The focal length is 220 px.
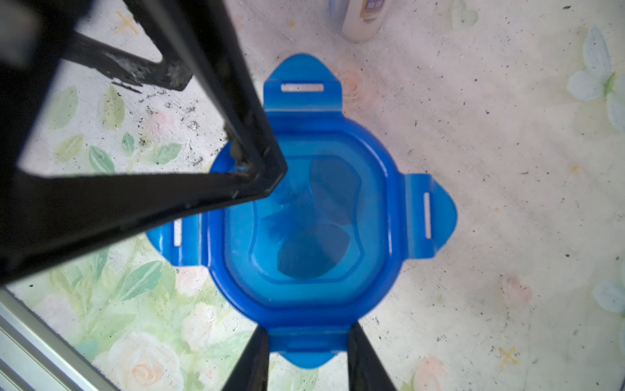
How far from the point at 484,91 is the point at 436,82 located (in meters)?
0.06

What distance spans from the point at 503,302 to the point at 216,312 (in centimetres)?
31.3

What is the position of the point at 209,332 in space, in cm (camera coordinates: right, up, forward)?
(-10.1, -12.4, 22.9)

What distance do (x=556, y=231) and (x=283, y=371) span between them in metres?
0.34

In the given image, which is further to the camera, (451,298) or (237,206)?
(451,298)

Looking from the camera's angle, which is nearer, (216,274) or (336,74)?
(216,274)

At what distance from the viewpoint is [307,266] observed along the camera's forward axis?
0.286ft

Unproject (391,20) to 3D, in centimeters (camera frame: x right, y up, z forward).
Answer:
(9.5, 19.2, 24.5)

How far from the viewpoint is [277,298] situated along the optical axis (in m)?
0.09

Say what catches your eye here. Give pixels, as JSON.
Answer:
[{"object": "blue lid", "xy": [304, 220]}]

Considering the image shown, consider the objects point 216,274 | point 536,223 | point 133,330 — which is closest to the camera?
point 216,274

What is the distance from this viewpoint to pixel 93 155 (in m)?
0.23

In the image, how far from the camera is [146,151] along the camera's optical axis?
23.1cm

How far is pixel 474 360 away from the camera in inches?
9.46

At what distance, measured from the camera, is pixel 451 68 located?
0.812ft

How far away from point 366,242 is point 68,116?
0.32m

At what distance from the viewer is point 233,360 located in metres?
0.23

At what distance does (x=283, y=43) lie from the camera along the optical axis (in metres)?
0.24
